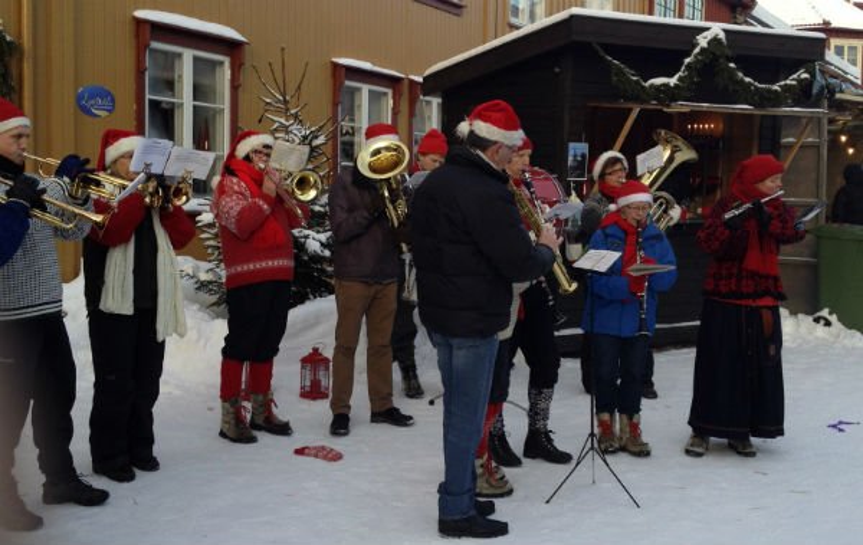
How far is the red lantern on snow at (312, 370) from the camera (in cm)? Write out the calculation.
Edge pixels: (315, 346), (313, 400)
True size ≈ 40.1 cm
Size in pixels = √((315 - 313)² + (400 - 346)²) = 54 px
Focal length ≈ 990 px
Distance = focal length · true size / size in pixels = 990 · 40.1 / 54 = 735.2 cm
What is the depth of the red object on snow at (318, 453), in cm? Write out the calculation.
Edge pixels: (295, 448), (343, 458)
True size ≈ 28.3 cm
Size in pixels = √((343 - 295)² + (458 - 448)²) = 49 px
Distance = focal length · true size / size in pixels = 990 · 28.3 / 49 = 571.8 cm
